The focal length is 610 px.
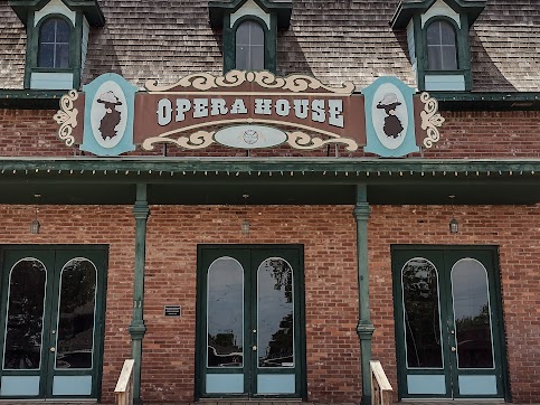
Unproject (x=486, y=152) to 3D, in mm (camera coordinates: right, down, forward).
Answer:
(3859, -889, 11063)

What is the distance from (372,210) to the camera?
10772mm

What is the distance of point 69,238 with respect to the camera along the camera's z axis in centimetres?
1034

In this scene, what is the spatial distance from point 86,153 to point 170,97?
1963 millimetres

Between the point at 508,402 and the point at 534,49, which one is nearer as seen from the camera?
the point at 508,402

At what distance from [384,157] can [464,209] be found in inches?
81.6

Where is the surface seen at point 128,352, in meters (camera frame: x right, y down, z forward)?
(-2.35, 2.49, 10.00)

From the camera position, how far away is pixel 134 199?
10211 mm

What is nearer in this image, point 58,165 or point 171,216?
point 58,165

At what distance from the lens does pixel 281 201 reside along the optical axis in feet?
34.5

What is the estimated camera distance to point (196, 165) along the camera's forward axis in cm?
887

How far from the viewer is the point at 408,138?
986 centimetres

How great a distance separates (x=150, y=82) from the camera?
35.8ft

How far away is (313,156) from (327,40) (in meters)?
2.48

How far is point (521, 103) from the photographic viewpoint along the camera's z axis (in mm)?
10996

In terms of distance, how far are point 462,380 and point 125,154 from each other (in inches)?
269

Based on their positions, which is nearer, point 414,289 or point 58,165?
point 58,165

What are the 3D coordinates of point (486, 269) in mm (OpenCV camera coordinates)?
(3743, 1150, 10727)

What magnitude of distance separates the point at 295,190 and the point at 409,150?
75.9 inches

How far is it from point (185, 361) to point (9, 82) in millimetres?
5786

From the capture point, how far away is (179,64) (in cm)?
1125
